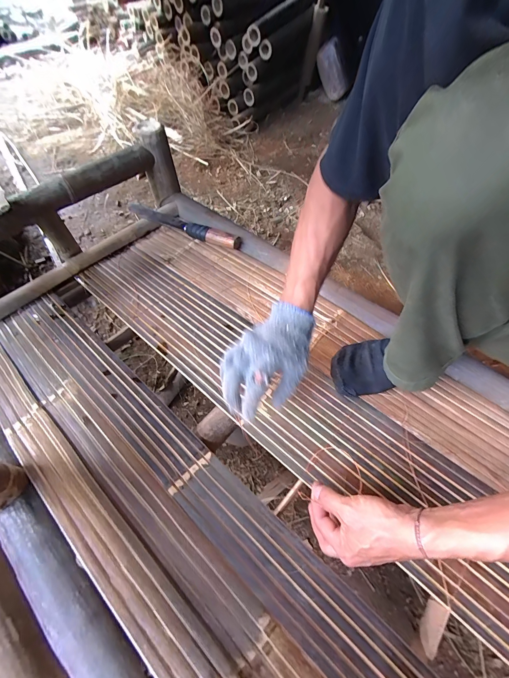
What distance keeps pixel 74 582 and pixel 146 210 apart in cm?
74.1

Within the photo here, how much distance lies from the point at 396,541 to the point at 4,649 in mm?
342

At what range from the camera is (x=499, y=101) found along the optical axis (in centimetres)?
14.7

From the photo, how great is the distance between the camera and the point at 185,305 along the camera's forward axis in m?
0.601

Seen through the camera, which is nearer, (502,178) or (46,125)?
(502,178)

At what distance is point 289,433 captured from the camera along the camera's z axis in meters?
0.450

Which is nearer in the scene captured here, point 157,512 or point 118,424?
point 157,512

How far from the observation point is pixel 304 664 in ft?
1.001

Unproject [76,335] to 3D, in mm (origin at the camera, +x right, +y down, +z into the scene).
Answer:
(-340, -6, 561)

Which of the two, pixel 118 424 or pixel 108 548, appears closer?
pixel 108 548

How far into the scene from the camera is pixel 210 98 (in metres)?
1.638

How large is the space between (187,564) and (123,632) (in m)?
0.090

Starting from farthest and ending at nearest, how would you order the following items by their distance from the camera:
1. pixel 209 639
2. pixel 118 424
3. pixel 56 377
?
pixel 56 377, pixel 118 424, pixel 209 639

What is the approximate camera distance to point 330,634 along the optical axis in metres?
0.320

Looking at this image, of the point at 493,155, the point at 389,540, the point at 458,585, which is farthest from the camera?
the point at 458,585

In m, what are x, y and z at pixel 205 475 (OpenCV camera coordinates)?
(-0.069, 0.191, 0.414)

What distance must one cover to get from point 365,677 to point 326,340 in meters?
0.429

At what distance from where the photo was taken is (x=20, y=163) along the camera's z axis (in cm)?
143.5

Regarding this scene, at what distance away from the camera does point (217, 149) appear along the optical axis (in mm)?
1567

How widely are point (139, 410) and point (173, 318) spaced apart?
0.192 metres

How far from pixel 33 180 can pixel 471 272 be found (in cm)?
189.4

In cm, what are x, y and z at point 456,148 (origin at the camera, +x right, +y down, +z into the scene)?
(11.0, -10.4, 16.1)

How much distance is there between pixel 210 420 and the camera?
0.472 metres
